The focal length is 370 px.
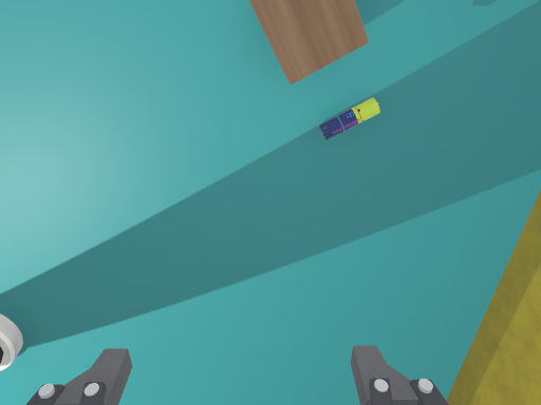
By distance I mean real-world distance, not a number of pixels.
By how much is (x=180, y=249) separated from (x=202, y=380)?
0.208 m

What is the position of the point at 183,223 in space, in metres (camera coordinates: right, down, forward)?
(-0.086, 0.020, 0.359)

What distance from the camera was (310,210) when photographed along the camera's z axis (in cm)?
36.1

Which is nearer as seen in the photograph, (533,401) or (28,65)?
(28,65)

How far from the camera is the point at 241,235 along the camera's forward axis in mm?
370

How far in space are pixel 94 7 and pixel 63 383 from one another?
43.9 cm

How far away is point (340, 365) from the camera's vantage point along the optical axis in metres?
0.476

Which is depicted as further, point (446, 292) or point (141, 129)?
point (446, 292)

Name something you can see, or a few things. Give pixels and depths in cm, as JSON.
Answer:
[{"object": "battery", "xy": [350, 118], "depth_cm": 30.4}, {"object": "block", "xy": [310, 33], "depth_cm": 23.2}]

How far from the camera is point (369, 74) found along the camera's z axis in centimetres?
30.2

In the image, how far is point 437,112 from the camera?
1.052ft

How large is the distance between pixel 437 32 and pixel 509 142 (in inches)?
5.09

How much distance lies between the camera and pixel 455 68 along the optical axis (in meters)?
0.303

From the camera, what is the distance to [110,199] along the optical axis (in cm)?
34.3

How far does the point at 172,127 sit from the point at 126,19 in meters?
0.086

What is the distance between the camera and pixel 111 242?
0.365 m

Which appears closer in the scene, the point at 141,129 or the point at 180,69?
the point at 180,69

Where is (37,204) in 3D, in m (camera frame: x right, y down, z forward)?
(-0.217, 0.001, 0.340)
